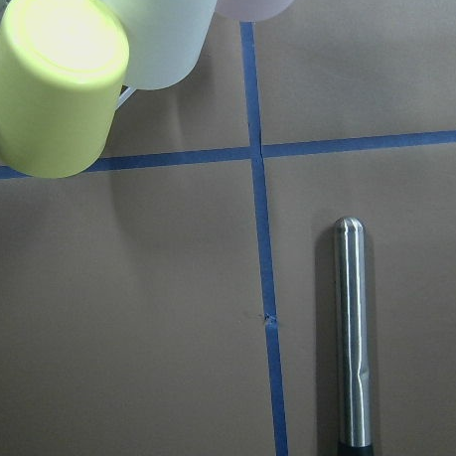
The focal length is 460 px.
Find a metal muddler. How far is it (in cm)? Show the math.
Position in the image: (354, 395)
Opposite edges: (338, 337), (365, 336)
Span in the image = sqrt((365 - 338)^2 + (337 - 336)^2) = 27 px
True span ≈ 2.0 cm
Depth = focal length * true span / span in the image = 460 * 2.0 / 27 = 34.1 cm
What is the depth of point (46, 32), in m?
0.204
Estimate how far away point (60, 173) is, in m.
0.264
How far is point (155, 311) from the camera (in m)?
0.360
